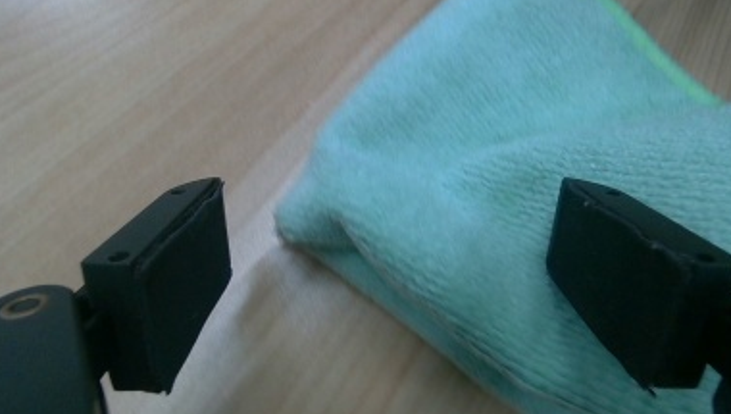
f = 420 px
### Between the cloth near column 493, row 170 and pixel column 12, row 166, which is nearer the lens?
It's the cloth near column 493, row 170.

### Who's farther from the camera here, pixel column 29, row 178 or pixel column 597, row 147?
Pixel column 29, row 178 is more distant.

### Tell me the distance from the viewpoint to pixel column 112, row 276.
Approximately 6.5cm.

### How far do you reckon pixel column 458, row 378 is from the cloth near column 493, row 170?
Just about 6.0cm.

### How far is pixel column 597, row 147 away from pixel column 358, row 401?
Straight line: 8.9cm.

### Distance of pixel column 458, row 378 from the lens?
Pixel column 458, row 378 sits about 11.7cm away.

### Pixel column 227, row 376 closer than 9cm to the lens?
no

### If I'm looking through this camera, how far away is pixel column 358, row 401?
I'd say 11.3cm.

